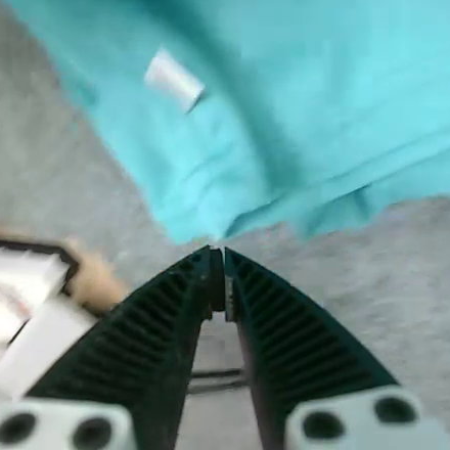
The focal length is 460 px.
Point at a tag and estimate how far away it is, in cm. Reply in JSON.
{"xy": [174, 81], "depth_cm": 15.5}
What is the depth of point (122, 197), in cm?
19.4
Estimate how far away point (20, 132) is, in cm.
18.3
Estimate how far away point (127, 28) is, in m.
0.15
